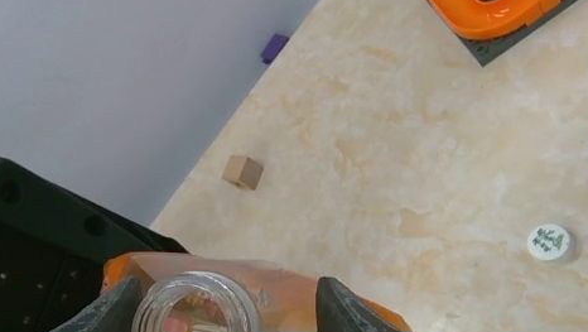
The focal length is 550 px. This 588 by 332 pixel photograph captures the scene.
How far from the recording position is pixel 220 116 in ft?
2.614

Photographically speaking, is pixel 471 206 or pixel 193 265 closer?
pixel 193 265

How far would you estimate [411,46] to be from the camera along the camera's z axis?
600 mm

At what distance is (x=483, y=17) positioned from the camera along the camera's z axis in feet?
1.724

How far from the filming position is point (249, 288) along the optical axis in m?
0.146

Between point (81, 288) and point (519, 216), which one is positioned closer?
point (81, 288)

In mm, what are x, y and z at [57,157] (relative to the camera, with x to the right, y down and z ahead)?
(-304, -12, 680)

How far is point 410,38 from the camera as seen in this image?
607 millimetres

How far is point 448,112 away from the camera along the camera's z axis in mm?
530

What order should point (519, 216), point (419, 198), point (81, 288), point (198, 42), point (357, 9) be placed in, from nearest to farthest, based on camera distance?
point (81, 288), point (519, 216), point (419, 198), point (357, 9), point (198, 42)

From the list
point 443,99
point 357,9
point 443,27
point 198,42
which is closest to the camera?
point 443,99

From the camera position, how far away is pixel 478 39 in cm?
53.3

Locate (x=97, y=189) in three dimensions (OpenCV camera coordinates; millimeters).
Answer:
(-270, 33, 730)

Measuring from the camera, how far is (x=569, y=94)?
1.543 feet

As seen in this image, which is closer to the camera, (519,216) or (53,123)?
(519,216)

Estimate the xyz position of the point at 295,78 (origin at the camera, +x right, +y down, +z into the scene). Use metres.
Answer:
(0.001, -0.106, 0.689)

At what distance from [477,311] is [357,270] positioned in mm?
115

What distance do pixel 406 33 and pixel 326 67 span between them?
0.102 metres

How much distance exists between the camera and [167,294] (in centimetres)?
13.3

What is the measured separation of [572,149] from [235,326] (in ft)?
1.284

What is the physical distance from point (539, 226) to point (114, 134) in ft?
1.705

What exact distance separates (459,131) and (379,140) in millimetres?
82

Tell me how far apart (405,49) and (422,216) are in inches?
7.84
